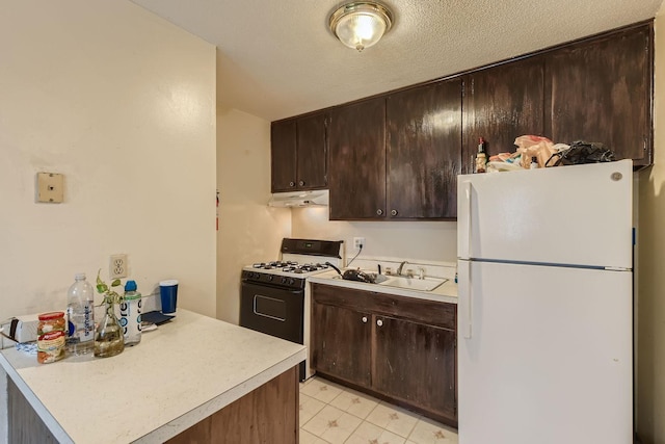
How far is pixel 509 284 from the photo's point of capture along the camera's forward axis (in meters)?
1.51

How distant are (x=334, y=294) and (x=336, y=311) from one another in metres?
0.13

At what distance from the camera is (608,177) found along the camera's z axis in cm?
129

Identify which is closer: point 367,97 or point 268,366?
point 268,366

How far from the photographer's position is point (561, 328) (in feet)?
4.57

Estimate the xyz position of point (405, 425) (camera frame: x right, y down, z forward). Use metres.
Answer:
(0.49, 1.35, 2.01)

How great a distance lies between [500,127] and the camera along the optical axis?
1.98 m

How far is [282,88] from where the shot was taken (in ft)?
7.77

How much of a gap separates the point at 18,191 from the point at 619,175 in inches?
93.9

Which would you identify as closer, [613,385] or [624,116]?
[613,385]

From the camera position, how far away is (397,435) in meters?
1.92

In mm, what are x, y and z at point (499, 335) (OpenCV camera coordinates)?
(846, 574, 1538)

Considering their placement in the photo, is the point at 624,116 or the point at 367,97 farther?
the point at 367,97

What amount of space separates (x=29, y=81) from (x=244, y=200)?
1.81 m

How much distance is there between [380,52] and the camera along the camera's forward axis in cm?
186

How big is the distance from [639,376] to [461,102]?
2007 millimetres

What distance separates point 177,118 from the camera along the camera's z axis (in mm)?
1615

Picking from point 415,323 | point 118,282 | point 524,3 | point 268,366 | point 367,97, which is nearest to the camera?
point 268,366

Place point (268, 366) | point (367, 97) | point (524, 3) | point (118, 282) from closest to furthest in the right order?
point (268, 366) → point (118, 282) → point (524, 3) → point (367, 97)

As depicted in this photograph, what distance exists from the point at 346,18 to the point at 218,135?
1.62 meters

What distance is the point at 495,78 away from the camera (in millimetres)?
1999

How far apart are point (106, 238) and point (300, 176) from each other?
1.83 metres

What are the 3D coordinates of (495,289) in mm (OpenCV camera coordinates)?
(829, 344, 1546)
